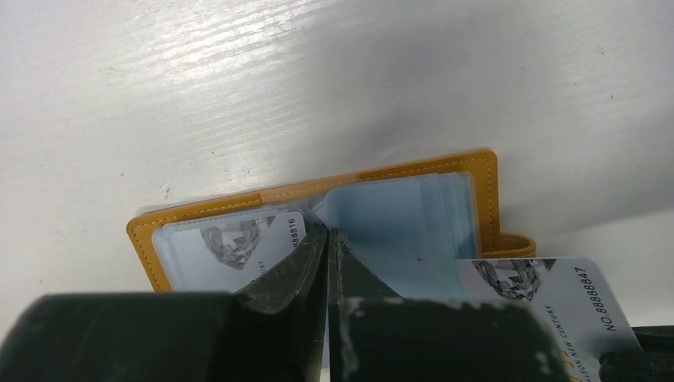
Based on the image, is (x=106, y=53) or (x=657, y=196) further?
(x=657, y=196)

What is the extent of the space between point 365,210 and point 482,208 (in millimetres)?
54

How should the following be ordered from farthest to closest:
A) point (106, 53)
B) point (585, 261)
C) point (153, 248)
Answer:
1. point (153, 248)
2. point (106, 53)
3. point (585, 261)

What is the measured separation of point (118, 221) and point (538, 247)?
7.62 inches

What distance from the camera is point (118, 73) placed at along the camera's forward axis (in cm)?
12.8

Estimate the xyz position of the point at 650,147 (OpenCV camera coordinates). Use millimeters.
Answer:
(133, -20, 147)

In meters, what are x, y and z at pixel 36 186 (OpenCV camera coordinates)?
(-0.128, -0.004, 0.143)

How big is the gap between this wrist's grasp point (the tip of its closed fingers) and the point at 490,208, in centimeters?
7.2

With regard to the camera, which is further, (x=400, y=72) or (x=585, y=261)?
(x=400, y=72)

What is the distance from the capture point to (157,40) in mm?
125

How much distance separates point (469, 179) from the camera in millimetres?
144

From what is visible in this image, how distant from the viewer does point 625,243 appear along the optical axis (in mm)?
165

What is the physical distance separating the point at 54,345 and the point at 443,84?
0.135 m

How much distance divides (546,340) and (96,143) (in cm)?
16.2

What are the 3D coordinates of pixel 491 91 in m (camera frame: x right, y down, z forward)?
(0.059, -0.041, 0.136)

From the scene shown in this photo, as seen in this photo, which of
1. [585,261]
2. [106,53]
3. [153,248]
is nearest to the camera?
[585,261]

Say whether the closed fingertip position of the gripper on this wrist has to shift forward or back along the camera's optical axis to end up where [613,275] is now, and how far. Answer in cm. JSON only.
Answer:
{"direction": "forward", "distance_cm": 2.2}

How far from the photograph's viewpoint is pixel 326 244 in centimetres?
11.9

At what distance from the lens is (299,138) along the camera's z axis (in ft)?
0.460

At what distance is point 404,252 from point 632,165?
0.354 feet

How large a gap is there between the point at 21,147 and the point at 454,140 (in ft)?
0.576

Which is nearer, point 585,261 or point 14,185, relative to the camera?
point 585,261

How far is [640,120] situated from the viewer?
0.468ft

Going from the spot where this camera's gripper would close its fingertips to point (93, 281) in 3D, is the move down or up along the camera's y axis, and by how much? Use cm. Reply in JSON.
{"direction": "down", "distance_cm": 2.4}

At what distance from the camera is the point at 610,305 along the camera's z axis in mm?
104

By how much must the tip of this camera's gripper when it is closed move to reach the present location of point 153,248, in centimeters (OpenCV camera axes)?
(-7.9, 0.7, 0.4)

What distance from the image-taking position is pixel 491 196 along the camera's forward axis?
15.1 cm
